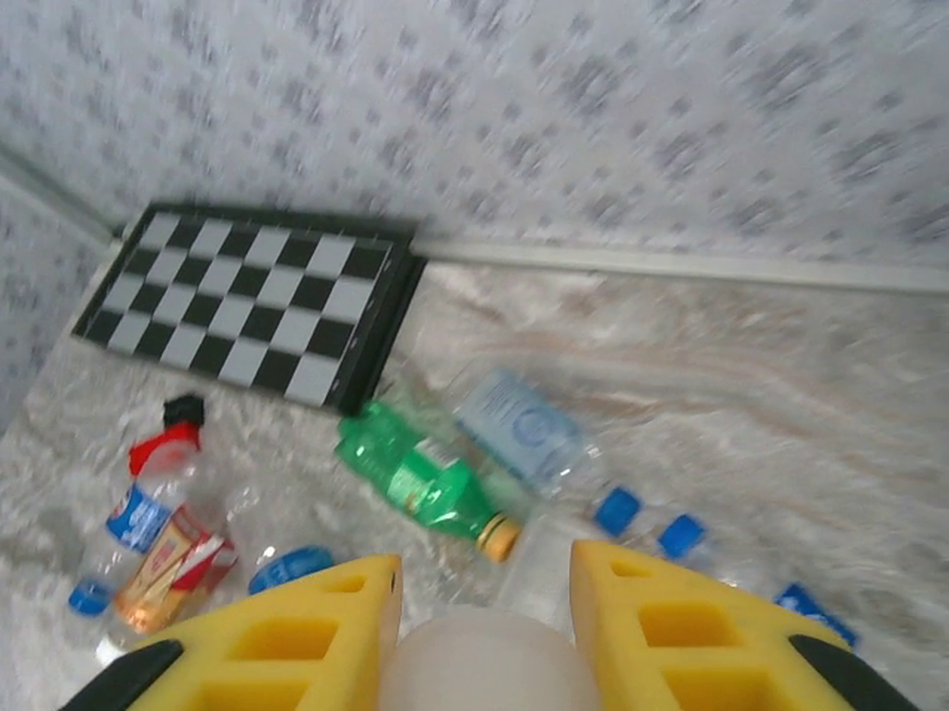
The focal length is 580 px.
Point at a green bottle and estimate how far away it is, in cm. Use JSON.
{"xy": [423, 480], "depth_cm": 41.1}
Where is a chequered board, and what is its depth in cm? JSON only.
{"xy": [242, 302], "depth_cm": 56.2}
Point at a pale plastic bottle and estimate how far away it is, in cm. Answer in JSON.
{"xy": [469, 659], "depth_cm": 8.3}
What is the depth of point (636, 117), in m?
0.392
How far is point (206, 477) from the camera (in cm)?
52.6
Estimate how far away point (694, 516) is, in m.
0.406
